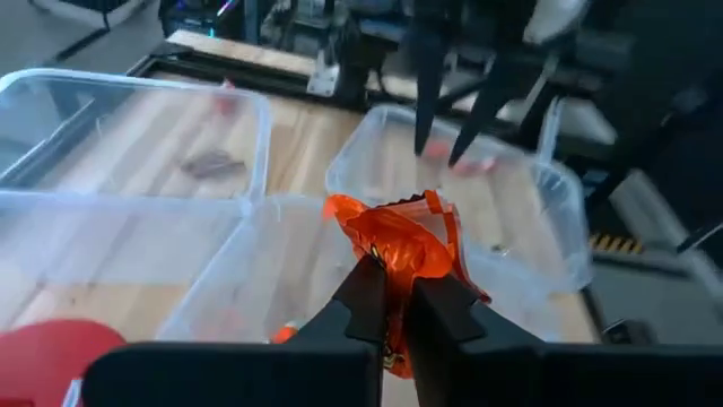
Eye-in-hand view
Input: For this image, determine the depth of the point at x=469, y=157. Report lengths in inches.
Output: Approximately 26.1 in.
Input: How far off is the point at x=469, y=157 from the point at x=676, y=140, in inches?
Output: Approximately 17.0 in.
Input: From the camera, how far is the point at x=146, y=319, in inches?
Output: Approximately 14.3 in.
